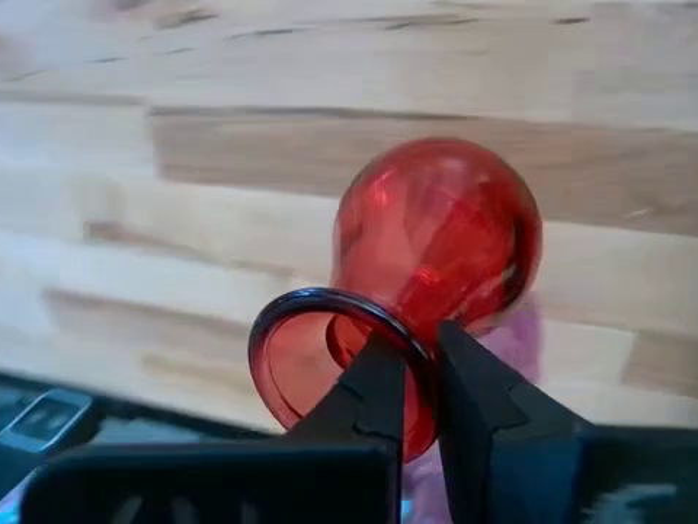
<question>what is distance of the spot at (32, 124) to the camera
[a] 15.1 centimeters
[b] 27.2 centimeters
[c] 8.3 centimeters</question>
<answer>b</answer>
<question>Okay, the spot at (394, 406) versus the spot at (660, 280): which one's closer to the camera?
[a] the spot at (394, 406)
[b] the spot at (660, 280)</question>
<answer>a</answer>
<question>Can you measure the spot at (32, 124) to the spot at (194, 354)?
[a] 8.5 centimeters
[b] 16.7 centimeters</question>
<answer>b</answer>
<question>Find the real distance, not the image one, between the spot at (612, 267) and the spot at (660, 280).
[a] 0.5 centimeters
[b] 0.3 centimeters
[c] 1.1 centimeters
[d] 2.2 centimeters</question>
<answer>d</answer>
<question>Please determine whether the spot at (612, 267) is closer to the camera than the spot at (140, 252).
[a] No
[b] Yes</question>
<answer>b</answer>
